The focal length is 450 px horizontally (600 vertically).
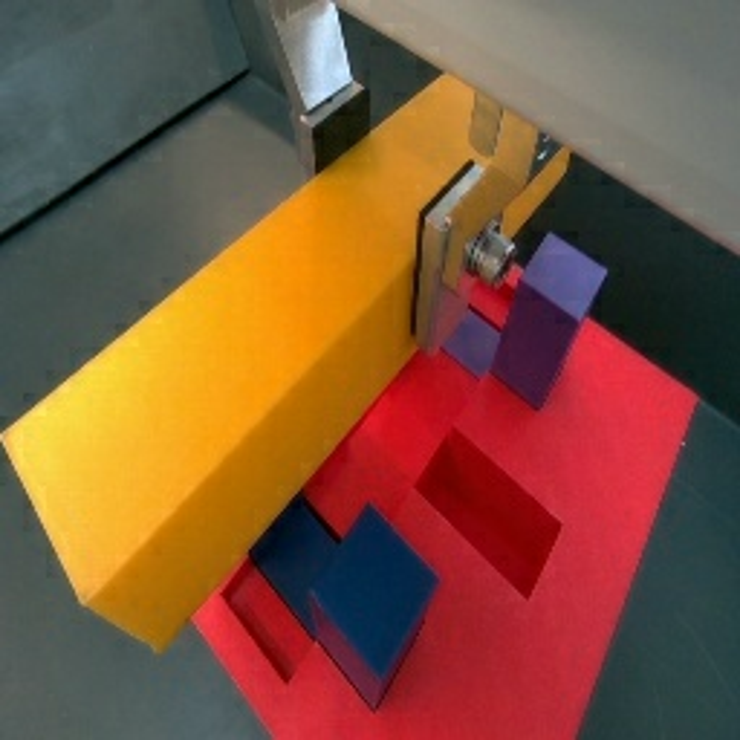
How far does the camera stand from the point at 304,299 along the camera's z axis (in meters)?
0.109

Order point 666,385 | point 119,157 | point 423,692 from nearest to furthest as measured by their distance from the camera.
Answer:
point 423,692, point 666,385, point 119,157

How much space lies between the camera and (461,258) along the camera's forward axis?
0.110 metres

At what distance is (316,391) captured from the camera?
106 millimetres

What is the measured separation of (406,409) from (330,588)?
116mm

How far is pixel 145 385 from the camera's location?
0.317 ft

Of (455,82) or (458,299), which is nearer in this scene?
(458,299)

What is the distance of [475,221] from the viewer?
10.6 centimetres

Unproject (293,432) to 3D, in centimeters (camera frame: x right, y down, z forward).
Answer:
(-1.6, 1.1, 10.6)

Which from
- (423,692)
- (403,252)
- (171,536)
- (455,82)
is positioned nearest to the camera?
(171,536)

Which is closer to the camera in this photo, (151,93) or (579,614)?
(579,614)

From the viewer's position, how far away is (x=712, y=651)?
0.775 feet

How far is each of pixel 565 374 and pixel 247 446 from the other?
204 millimetres

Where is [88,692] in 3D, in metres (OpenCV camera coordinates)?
(-0.136, 0.121, 0.223)

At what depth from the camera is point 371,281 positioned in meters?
0.112

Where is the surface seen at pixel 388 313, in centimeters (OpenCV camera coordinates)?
(0.7, -1.1, 11.8)

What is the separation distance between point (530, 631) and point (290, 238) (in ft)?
0.512

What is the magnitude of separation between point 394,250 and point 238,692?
0.634 feet

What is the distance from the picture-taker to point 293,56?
0.115 metres

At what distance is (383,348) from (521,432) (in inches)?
5.21

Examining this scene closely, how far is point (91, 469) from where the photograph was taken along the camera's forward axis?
0.288 ft

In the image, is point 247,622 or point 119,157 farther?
point 119,157

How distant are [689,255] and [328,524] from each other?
0.248 m
